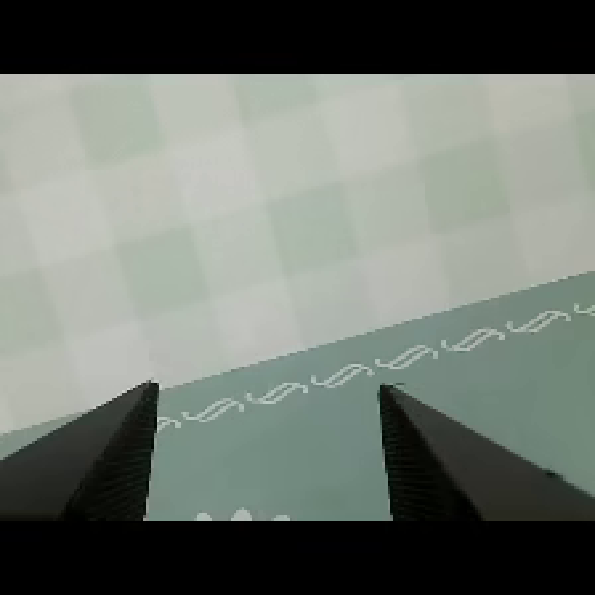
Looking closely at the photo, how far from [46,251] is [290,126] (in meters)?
0.137

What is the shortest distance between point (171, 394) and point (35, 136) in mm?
145

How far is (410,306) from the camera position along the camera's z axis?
0.326m

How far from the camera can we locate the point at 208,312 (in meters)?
0.325

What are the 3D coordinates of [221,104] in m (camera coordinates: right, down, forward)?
(-0.027, -0.099, 0.310)

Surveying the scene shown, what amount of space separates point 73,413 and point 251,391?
9.4 centimetres

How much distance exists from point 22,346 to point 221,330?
0.103 m

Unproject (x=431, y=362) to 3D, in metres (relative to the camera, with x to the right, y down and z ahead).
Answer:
(0.080, 0.028, 0.331)

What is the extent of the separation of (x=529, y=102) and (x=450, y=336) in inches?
4.77

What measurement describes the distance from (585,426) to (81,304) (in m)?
0.271

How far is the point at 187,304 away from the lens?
1.065 ft

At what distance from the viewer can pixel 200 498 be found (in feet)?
1.118

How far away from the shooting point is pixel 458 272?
1.062 feet

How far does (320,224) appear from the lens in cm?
31.9

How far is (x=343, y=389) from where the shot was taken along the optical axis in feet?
1.091

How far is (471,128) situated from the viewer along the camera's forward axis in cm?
31.2

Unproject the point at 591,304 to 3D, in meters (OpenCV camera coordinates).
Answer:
(0.161, -0.002, 0.327)

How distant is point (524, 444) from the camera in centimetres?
33.9
